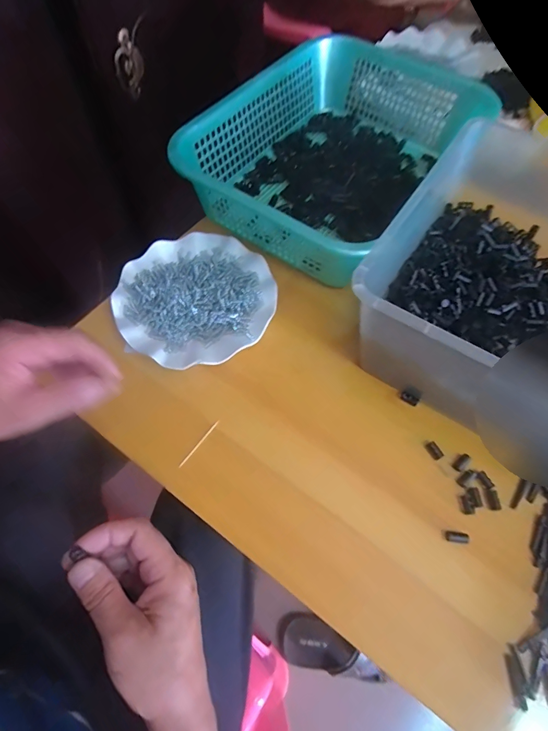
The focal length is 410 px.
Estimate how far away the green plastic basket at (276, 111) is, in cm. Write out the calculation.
Edges: (406, 52), (238, 236)
True span ≈ 34.2 cm
Span in pixels = sqrt((406 - 238)^2 + (236 - 52)^2) = 249 px
Depth = focal length * true span / span in pixels = 410 * 34.2 / 249 = 56.3 cm
